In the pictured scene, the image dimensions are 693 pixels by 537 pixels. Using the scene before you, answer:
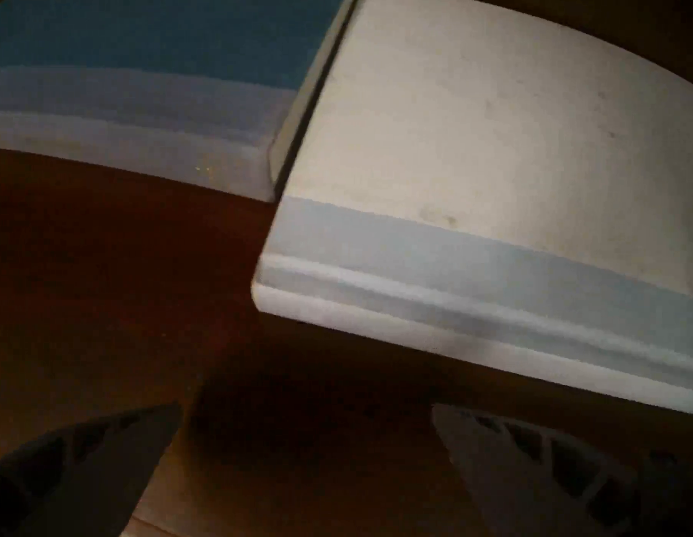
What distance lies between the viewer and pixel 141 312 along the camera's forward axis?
0.13 meters

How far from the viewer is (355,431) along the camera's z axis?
0.12m

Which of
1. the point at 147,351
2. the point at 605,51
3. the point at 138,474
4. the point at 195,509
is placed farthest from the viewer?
the point at 605,51

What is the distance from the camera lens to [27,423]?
0.356 feet

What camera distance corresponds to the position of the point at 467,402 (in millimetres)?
124

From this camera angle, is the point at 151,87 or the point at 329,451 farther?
the point at 151,87

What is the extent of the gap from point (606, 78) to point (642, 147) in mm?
47

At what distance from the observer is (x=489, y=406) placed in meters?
0.12

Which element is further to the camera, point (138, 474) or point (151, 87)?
point (151, 87)

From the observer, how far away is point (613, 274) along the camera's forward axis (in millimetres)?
126

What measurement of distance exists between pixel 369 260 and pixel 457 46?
126 mm

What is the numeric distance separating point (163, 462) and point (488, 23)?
24.7cm

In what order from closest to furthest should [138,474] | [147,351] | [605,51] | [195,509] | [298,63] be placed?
1. [138,474]
2. [195,509]
3. [147,351]
4. [298,63]
5. [605,51]

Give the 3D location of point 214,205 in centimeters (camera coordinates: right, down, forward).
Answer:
(-5.4, -2.7, 15.2)

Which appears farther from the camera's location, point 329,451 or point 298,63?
point 298,63

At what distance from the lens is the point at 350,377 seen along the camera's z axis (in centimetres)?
12.5

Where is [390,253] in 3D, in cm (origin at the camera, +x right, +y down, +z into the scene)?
(1.5, -0.5, 12.4)

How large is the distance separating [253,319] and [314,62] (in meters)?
0.10

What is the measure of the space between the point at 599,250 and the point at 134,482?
161mm

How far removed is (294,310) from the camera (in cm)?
12.6

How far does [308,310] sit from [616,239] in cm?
11.4

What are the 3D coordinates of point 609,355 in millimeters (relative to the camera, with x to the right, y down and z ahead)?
(86, 27, 115)

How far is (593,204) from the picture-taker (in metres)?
0.14
